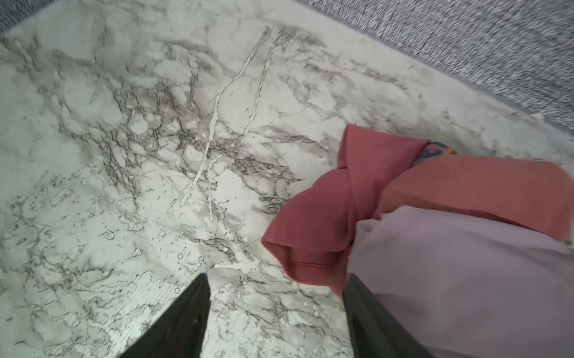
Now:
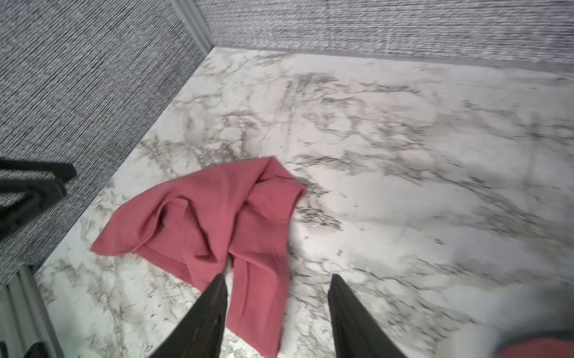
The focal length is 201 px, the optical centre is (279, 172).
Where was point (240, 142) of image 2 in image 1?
[188, 88]
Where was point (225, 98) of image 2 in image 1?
[171, 17]
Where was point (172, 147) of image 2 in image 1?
[65, 64]
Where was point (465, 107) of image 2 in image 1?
[444, 118]
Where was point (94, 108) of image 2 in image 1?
out of view
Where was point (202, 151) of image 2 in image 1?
[123, 85]
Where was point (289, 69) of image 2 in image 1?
[269, 12]
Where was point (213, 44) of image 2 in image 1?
out of view
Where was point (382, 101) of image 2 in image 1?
[370, 88]
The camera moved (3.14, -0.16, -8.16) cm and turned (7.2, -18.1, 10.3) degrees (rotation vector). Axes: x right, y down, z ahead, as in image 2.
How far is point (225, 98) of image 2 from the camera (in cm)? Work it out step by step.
In image 1: (171, 17)
Lens distortion: small, but non-square pixels can throw off triangulation
Estimated depth ≈ 49.4 cm
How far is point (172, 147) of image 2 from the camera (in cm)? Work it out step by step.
In image 1: (65, 64)
Lens distortion: small, but non-square pixels can throw off triangulation
Estimated depth ≈ 48.0 cm
